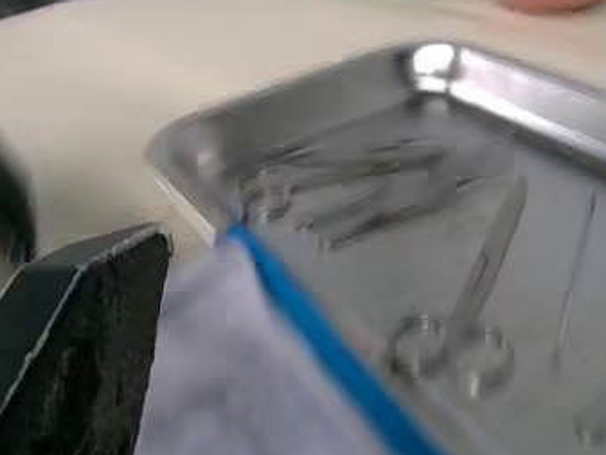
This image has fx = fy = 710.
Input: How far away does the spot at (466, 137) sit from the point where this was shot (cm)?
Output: Roughly 37.3 cm from the viewpoint.
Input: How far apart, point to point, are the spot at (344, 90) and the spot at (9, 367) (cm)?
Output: Roughly 36.6 cm.
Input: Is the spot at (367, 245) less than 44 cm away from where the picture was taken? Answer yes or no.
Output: yes
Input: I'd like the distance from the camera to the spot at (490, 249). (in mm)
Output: It's roughly 288 mm from the lens.
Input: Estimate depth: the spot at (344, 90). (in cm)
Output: Depth: 41.2 cm.
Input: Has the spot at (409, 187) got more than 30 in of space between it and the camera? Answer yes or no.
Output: no
